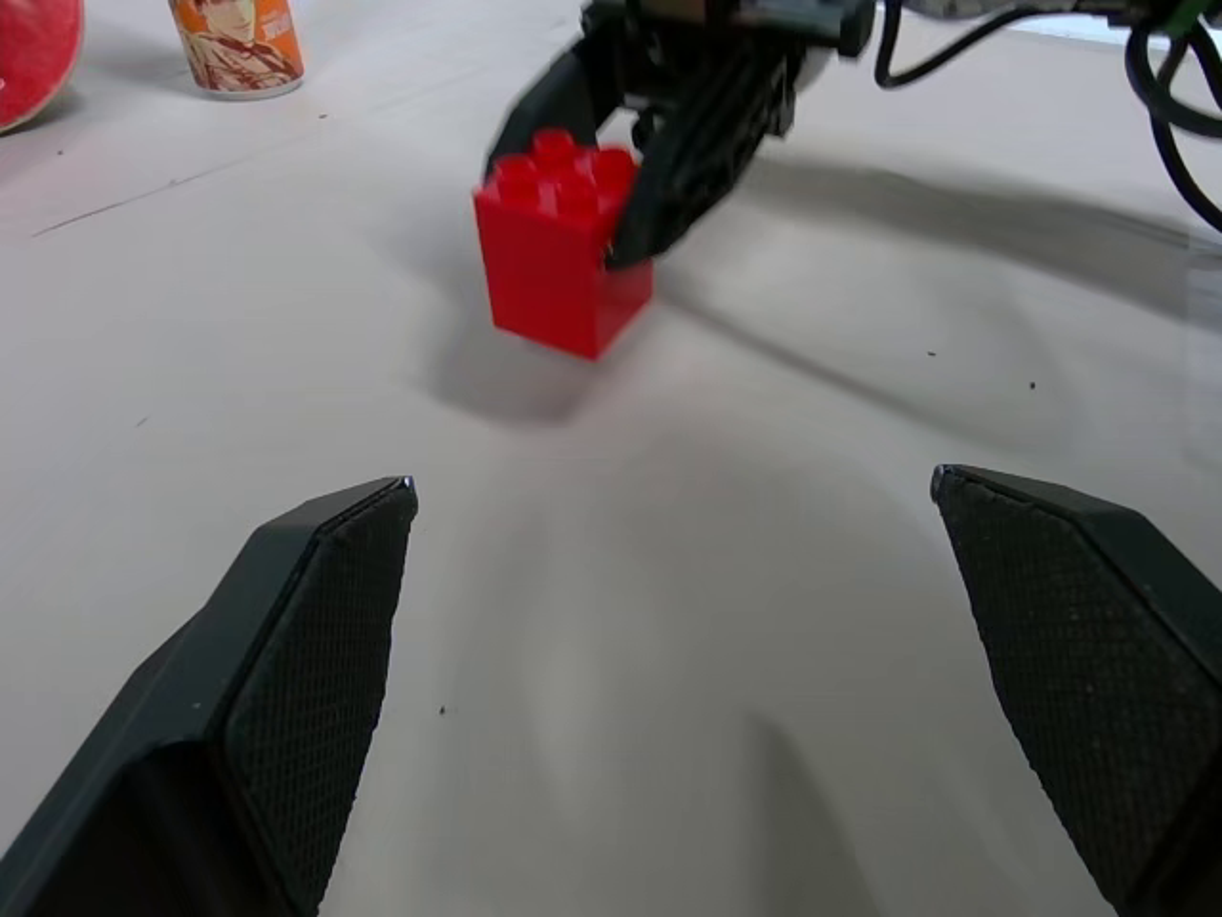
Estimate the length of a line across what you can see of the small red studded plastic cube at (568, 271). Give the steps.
Physical span ≈ 5.6 cm
Edge pixels: (547, 130), (581, 356)
Apparent span = √((581 − 547)² + (356 − 130)²) = 229 px
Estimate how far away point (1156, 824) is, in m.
0.06
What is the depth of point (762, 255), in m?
0.26
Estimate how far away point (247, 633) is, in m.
0.06
